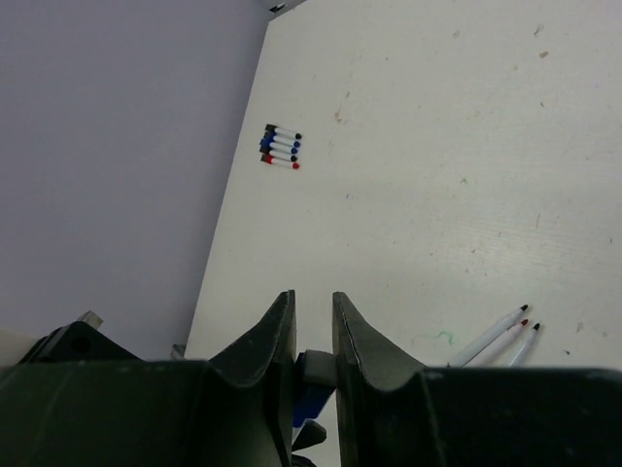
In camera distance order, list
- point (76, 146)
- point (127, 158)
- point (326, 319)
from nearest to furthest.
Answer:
point (326, 319) < point (76, 146) < point (127, 158)

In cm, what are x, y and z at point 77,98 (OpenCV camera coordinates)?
(-39.8, -23.2, 62.3)

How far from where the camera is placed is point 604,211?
0.894 feet

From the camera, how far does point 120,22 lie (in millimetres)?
645

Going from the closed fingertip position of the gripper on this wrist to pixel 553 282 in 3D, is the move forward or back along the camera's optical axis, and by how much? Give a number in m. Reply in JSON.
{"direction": "forward", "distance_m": 0.139}

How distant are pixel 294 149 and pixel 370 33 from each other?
0.19 meters

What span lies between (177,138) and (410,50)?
0.47 m

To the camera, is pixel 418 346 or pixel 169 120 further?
pixel 169 120

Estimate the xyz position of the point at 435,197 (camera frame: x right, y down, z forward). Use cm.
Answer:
(11.8, -4.2, 38.4)

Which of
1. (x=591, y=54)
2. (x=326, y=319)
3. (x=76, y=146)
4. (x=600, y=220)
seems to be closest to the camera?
(x=600, y=220)

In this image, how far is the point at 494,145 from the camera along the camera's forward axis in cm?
34.7

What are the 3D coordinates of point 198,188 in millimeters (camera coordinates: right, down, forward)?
(-242, -103, 772)

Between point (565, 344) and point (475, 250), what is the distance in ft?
0.33

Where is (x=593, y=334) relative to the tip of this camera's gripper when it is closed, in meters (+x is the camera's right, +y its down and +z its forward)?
(0.192, 0.048, 0.113)

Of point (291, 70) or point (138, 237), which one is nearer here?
point (291, 70)

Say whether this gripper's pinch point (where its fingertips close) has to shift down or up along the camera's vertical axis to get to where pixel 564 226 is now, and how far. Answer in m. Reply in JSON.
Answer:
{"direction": "up", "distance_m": 0.028}

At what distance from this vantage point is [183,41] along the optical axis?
0.71 meters

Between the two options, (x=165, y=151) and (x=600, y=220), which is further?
(x=165, y=151)

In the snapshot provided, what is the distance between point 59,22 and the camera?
0.59 m

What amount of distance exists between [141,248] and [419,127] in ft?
1.83

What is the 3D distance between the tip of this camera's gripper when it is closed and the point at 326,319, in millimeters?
330

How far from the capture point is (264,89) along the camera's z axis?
0.72m

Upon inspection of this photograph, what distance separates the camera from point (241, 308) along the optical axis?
24.73 inches

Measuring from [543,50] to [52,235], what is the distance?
28.55 inches

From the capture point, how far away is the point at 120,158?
2.217ft

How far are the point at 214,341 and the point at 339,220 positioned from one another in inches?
13.74

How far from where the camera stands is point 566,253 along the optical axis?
11.22 inches
